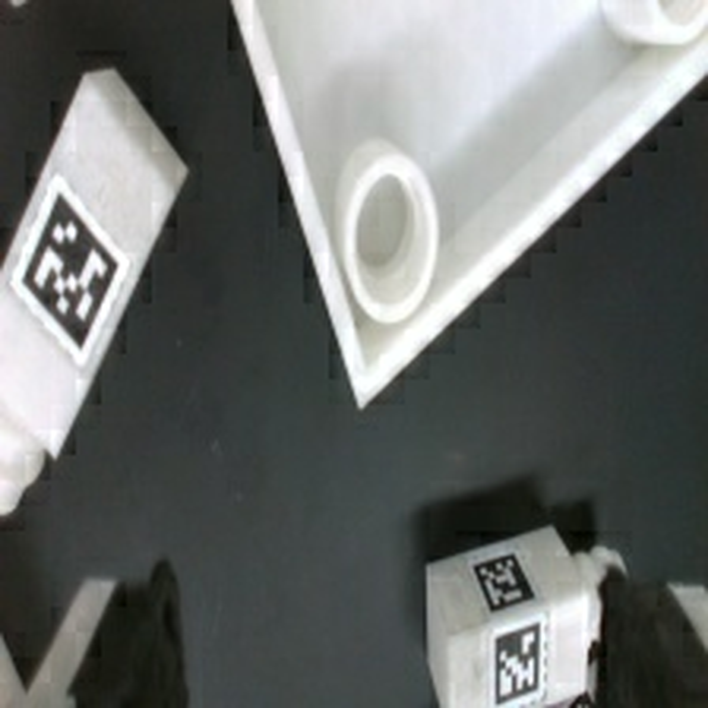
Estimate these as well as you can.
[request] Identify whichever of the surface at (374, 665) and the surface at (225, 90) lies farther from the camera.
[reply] the surface at (374, 665)
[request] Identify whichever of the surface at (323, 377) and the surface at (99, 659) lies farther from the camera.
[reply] the surface at (323, 377)
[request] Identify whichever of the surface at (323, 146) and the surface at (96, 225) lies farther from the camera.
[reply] the surface at (323, 146)
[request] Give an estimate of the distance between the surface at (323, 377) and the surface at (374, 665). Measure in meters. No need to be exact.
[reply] 0.08m
